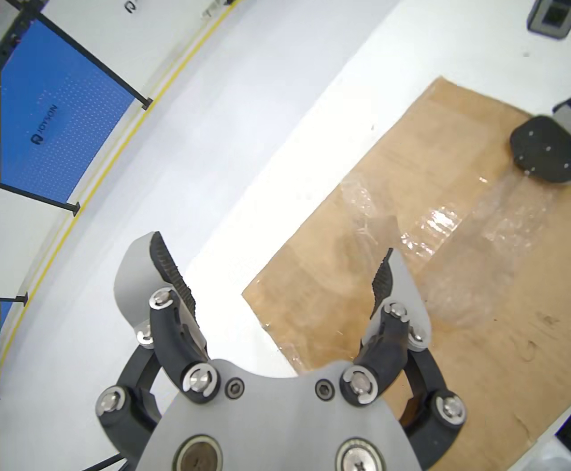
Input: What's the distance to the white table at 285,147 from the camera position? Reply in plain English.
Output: The white table at 285,147 lies at roughly 46.1 centimeters from the camera.
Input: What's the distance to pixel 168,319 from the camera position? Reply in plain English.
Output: Pixel 168,319 lies at roughly 7.4 centimeters from the camera.
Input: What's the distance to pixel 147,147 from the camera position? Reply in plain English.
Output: Pixel 147,147 lies at roughly 199.8 centimeters from the camera.
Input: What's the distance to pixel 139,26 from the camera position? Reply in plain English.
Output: Pixel 139,26 lies at roughly 181.0 centimeters from the camera.
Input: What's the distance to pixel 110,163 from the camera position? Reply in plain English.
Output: Pixel 110,163 lies at roughly 224.4 centimeters from the camera.
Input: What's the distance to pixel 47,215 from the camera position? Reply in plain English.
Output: Pixel 47,215 lies at roughly 220.6 centimeters from the camera.
